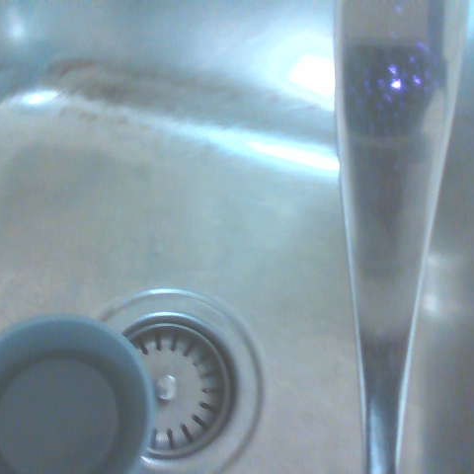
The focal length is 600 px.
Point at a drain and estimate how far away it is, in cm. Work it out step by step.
Pixel: (186, 365)
Edges: (169, 313), (196, 449)
Apparent size = sqrt((196 - 169)**2 + (449 - 313)**2) = 139 px
Actual size ~ 8.8 cm
Distance = focal length * actual size / apparent size = 600 * 8.8 / 139 = 38.0 cm
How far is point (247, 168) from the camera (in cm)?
43.6
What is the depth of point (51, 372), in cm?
33.3
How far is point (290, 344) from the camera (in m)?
0.404
